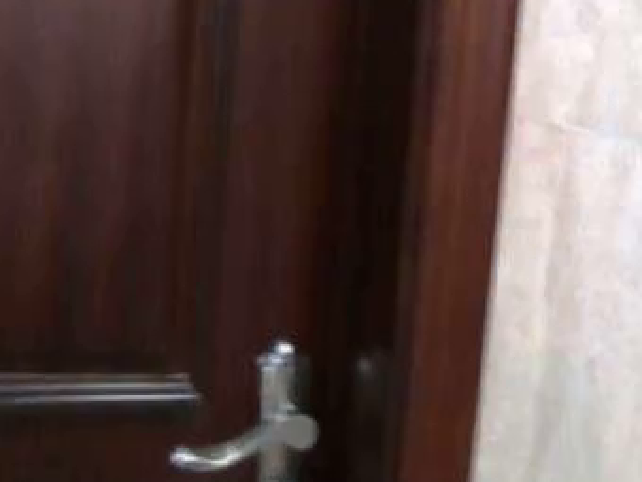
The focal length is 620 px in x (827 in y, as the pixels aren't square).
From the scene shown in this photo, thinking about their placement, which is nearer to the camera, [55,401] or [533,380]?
[55,401]

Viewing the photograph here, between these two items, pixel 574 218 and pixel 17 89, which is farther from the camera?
pixel 574 218

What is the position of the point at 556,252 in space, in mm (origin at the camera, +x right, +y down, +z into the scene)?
(254, 10, 663)

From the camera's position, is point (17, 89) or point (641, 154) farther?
point (641, 154)

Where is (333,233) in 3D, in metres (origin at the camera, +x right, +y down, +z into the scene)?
(0.011, -0.004, 0.513)

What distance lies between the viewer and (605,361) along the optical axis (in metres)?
0.70

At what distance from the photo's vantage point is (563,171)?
2.162 feet

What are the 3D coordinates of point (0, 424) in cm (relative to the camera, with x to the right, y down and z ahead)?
(-20.7, 8.9, 39.5)

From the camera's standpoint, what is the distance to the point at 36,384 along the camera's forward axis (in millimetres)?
404

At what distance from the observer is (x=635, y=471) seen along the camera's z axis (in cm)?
73.3

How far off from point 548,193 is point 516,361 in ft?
0.45

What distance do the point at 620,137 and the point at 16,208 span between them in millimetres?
601

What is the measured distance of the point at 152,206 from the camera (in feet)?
1.47

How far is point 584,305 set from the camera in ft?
2.24

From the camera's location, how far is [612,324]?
69.9 cm

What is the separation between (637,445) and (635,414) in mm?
30

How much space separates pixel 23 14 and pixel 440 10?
28.4 centimetres

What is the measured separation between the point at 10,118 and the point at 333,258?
0.25m

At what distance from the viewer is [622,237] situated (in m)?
0.69

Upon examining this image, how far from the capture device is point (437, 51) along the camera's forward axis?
0.46m

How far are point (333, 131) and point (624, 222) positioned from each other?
38.3 centimetres
